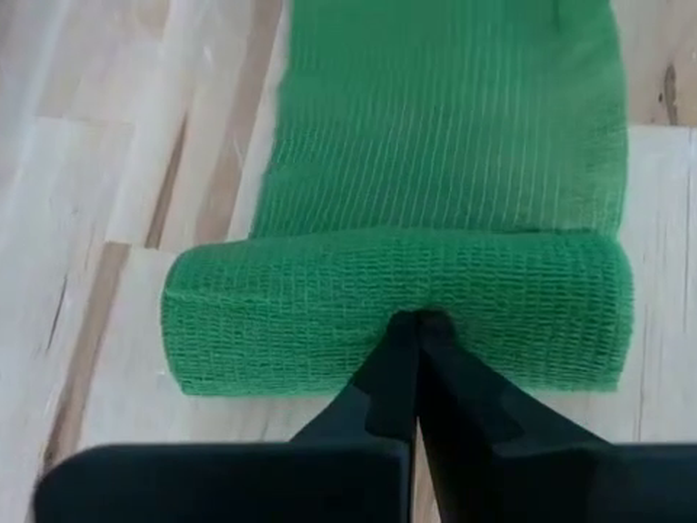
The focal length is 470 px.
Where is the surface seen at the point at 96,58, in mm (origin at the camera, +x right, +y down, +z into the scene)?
(-68, -55, 129)

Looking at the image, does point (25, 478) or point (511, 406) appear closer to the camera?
point (511, 406)

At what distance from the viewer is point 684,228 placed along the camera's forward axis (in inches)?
3.50

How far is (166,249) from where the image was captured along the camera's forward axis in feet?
0.383

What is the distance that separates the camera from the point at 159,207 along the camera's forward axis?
0.118m

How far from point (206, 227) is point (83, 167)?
0.132 feet

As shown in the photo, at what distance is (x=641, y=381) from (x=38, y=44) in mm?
174

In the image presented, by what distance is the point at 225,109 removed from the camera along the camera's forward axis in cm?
11.8

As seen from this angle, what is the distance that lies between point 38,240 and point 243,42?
0.074 metres

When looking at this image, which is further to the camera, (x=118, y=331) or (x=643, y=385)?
(x=118, y=331)

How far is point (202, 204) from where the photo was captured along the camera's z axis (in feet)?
0.381

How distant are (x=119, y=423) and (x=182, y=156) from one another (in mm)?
67

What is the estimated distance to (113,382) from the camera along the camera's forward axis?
116mm

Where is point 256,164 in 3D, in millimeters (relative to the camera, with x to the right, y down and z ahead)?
(-22, -24, 116)

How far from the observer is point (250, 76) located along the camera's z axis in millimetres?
119

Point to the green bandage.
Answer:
(386, 276)

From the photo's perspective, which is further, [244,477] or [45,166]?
[45,166]

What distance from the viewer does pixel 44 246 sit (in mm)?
126
